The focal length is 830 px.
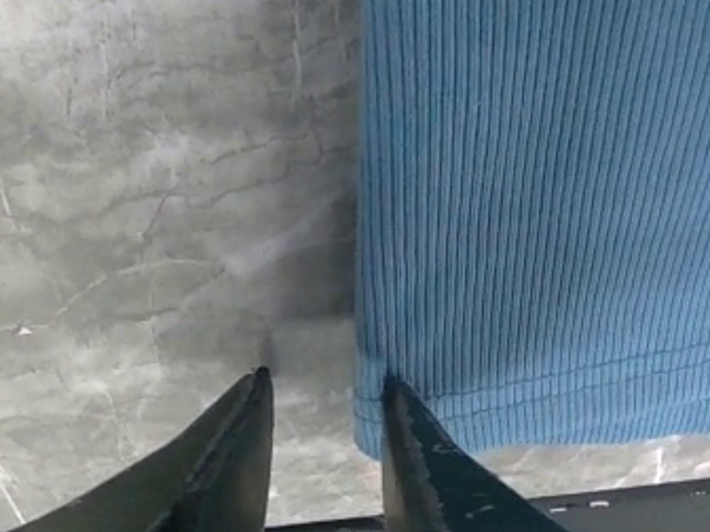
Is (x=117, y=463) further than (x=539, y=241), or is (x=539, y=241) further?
(x=117, y=463)

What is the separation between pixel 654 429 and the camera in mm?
169

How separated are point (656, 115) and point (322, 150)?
1.84 inches

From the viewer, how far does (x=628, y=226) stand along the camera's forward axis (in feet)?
0.419

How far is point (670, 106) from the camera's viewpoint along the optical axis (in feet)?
0.373

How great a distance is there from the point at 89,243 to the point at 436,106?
2.25 inches

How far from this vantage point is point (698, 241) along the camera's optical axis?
132 millimetres

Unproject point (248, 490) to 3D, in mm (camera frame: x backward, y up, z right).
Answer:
(-119, -33, -15)

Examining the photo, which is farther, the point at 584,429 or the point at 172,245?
the point at 584,429

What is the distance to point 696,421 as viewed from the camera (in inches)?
6.60

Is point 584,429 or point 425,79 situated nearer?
point 425,79

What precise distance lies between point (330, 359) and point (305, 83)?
61 mm

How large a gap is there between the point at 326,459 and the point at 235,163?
0.278ft

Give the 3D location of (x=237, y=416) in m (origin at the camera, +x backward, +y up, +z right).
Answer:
(-0.120, -0.022, -0.017)

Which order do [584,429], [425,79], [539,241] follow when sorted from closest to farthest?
[425,79]
[539,241]
[584,429]

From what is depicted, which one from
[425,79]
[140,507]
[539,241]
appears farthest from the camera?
[539,241]

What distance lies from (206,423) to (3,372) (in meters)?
0.052

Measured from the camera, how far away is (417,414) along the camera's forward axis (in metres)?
0.121

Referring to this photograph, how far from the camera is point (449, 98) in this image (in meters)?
0.109

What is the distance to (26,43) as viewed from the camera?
0.102 meters

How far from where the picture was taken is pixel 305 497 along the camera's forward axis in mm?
192

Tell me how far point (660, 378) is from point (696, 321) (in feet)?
0.048

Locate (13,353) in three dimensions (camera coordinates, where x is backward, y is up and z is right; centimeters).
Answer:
(-14.4, -1.5, -5.9)
